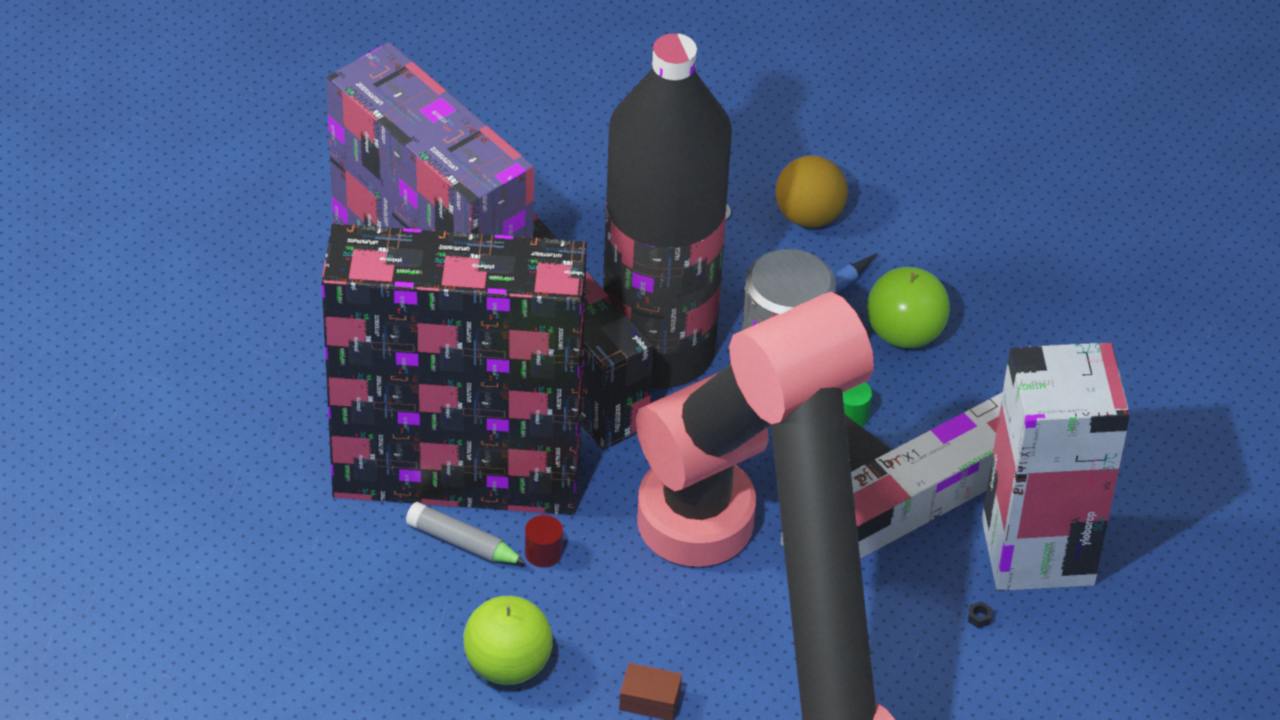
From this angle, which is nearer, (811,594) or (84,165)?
(811,594)

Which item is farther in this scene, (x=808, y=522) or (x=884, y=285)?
(x=884, y=285)

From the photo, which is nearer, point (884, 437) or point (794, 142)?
point (884, 437)

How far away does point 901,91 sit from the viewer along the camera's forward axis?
2.901m

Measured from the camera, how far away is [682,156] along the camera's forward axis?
250.1cm

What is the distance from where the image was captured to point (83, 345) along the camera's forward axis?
2688 mm

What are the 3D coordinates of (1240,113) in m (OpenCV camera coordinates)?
(0.491, -0.201, 2.897)

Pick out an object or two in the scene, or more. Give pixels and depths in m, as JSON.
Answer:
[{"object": "nut", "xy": [979, 609], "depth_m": 2.544}, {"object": "bottle", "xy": [668, 212], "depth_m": 2.535}]

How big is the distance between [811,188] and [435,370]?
1.349ft

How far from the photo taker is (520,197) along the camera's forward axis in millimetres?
2531

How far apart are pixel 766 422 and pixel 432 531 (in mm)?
305

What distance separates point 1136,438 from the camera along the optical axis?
8.731ft

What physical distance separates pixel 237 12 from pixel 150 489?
51.3 centimetres

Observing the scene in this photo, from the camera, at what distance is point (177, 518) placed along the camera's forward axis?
2580 mm

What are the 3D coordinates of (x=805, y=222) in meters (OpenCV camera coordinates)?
(0.129, -0.107, 2.769)

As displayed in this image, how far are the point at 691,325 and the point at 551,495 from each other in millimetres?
170

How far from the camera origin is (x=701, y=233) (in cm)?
256.3

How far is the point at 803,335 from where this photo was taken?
2.292 metres
